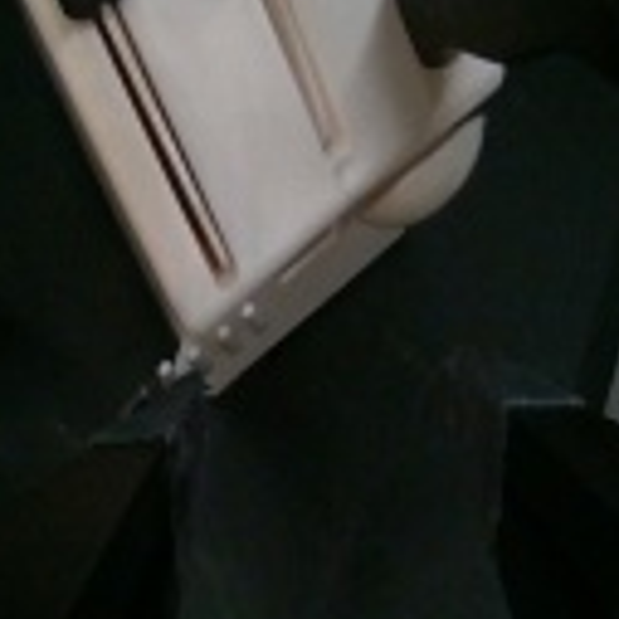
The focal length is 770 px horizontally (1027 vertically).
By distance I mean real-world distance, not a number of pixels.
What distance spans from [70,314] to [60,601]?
17.6 cm

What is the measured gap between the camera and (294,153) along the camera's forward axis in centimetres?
14.1

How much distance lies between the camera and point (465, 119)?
0.149 metres

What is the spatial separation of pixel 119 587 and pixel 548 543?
2.57 inches

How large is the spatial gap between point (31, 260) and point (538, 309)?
0.163 m

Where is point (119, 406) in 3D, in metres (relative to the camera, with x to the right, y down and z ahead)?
(-0.059, 0.023, 0.236)

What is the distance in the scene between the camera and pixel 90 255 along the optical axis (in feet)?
0.818

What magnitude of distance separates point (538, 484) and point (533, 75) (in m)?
0.170

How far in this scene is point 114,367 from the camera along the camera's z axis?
24.0 centimetres

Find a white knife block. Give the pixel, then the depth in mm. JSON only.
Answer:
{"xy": [251, 75], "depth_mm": 139}

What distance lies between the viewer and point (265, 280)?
0.468ft

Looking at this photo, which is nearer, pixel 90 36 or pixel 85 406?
pixel 90 36

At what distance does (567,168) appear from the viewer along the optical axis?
0.818 ft

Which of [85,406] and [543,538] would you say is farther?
[85,406]

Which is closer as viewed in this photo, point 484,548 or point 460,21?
point 460,21

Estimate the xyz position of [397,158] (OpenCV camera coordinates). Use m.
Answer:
(0.016, -0.021, 0.144)

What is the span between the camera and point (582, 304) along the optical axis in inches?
9.36

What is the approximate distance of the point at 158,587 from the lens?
119 millimetres
